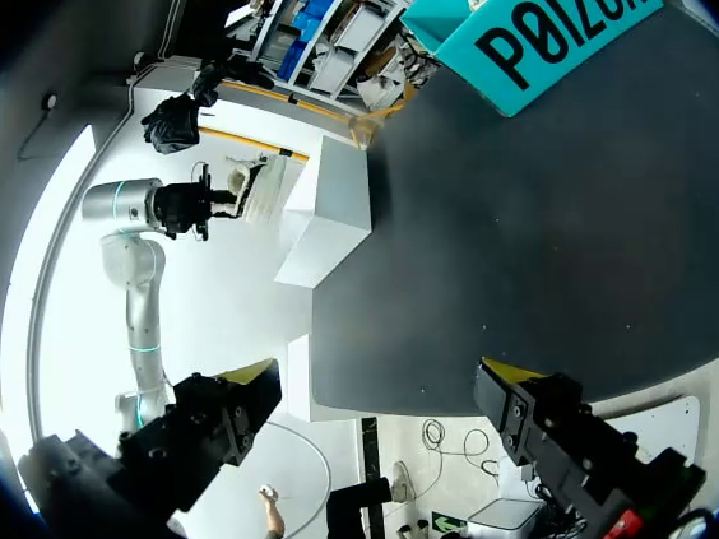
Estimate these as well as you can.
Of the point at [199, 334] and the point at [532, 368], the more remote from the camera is the point at [199, 334].
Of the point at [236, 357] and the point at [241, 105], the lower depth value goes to the point at [236, 357].
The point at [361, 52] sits 1.66 metres from the camera.
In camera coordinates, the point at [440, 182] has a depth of 0.43 metres.
